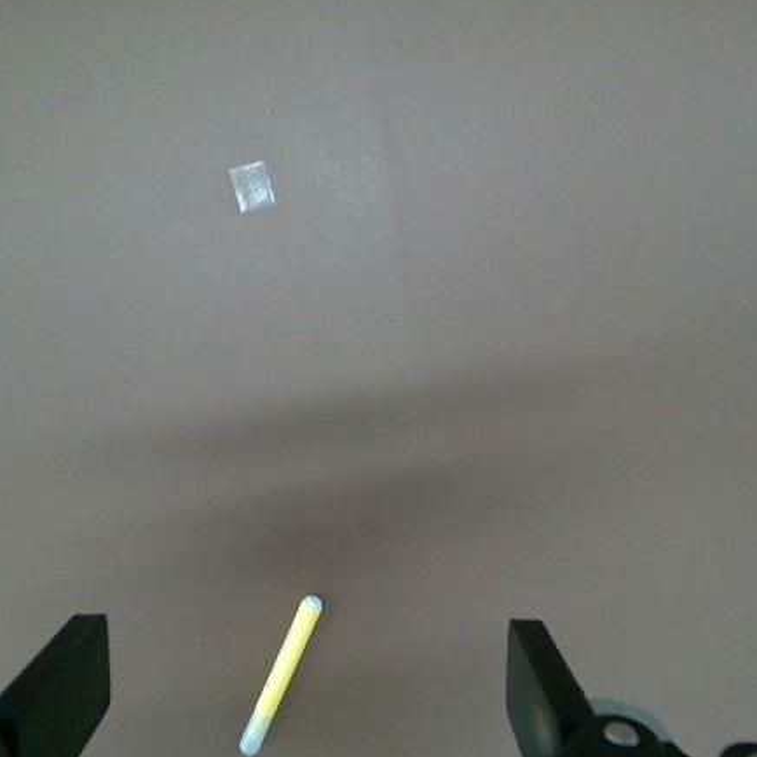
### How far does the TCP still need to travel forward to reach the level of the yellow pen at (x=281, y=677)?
about 0.317 meters

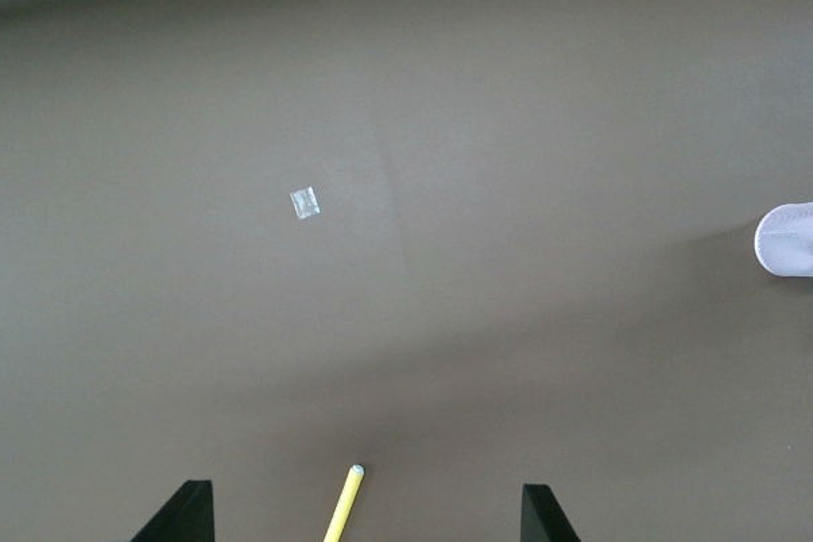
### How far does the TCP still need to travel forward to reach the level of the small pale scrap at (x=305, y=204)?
about 0.407 meters

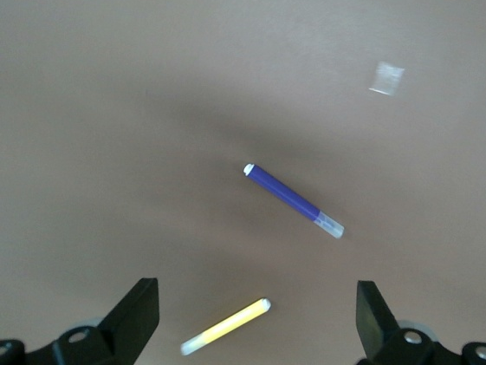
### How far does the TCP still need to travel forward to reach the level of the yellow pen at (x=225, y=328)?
about 0.240 meters

